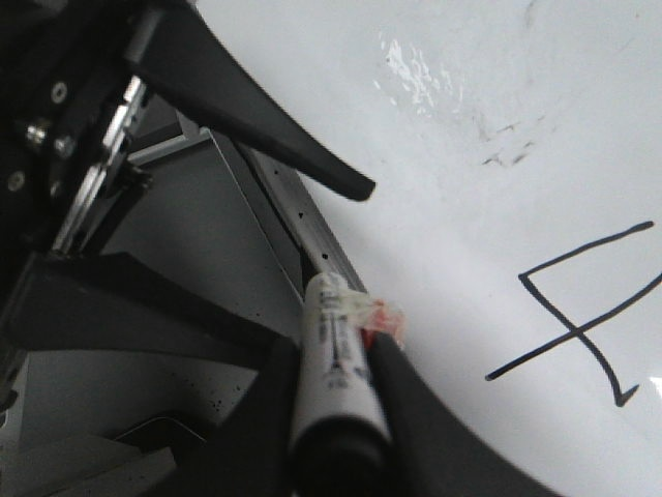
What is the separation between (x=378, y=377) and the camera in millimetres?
94

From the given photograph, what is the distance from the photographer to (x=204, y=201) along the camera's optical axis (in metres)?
1.266

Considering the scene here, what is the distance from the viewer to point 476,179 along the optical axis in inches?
9.55

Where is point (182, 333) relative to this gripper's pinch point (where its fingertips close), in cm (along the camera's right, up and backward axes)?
(-4.1, 0.7, -1.6)

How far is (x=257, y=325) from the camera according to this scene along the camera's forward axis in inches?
5.58

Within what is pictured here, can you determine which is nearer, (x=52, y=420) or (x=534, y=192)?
(x=534, y=192)

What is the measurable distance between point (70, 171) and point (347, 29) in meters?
0.196

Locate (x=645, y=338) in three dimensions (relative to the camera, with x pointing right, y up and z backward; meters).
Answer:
(0.123, -0.040, -0.203)

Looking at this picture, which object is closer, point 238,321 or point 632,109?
point 238,321

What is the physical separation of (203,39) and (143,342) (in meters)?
0.079

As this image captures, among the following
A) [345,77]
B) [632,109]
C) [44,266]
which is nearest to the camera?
[44,266]

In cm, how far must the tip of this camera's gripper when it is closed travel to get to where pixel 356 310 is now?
1.7

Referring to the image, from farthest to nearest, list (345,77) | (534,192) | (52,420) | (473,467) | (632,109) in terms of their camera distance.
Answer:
(52,420) → (345,77) → (534,192) → (632,109) → (473,467)

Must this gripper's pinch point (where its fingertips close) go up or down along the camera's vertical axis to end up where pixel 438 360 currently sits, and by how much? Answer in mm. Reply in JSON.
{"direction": "down", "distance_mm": 29}

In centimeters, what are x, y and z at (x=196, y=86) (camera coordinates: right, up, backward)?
(-3.5, 3.9, -13.0)

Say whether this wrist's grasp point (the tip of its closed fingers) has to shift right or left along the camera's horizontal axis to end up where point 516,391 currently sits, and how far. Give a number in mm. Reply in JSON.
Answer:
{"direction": "right", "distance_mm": 81}

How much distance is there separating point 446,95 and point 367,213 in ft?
0.239

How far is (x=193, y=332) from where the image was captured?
0.133m

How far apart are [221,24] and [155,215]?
98.2 centimetres

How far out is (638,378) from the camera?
0.204 meters

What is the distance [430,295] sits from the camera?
0.837ft

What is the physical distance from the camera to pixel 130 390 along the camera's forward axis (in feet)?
3.622

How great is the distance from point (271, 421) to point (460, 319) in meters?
0.182

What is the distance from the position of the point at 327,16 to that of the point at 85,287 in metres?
0.228

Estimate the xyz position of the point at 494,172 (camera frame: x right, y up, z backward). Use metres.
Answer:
(0.075, 0.031, -0.238)

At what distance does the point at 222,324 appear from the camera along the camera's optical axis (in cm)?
13.7

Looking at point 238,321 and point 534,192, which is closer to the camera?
point 238,321
